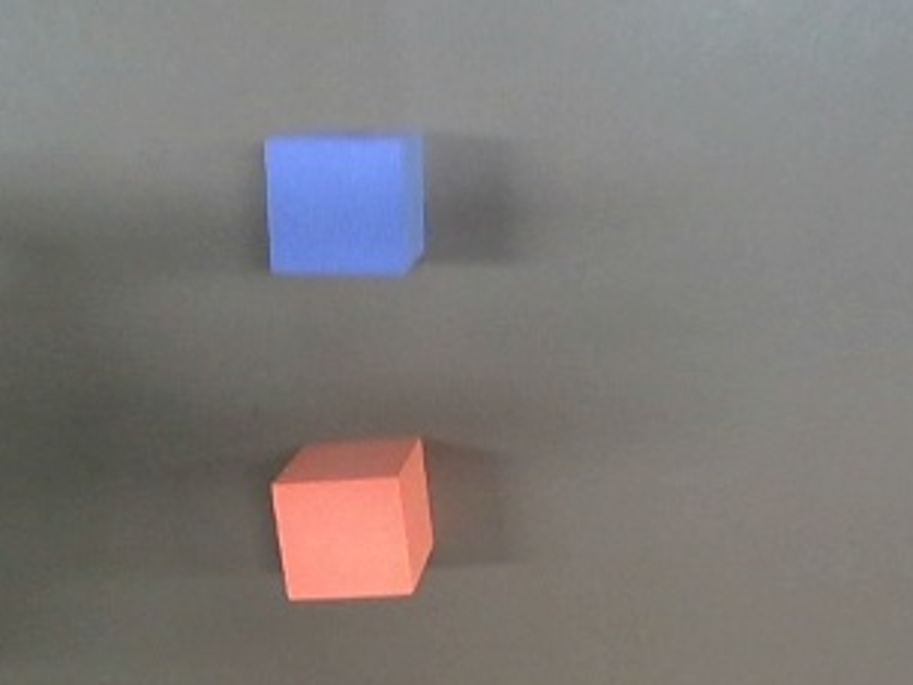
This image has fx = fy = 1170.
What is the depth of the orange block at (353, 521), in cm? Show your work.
Real span: about 7.9 cm
Edges: (346, 443), (360, 599)
Span in the image = sqrt((360 - 346)^2 + (599 - 443)^2) = 157 px
Distance from the camera = focal length * real span / span in the image = 1170 * 7.9 / 157 = 58.9 cm
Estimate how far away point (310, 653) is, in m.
0.639
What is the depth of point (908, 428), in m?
0.591
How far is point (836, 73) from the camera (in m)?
0.551
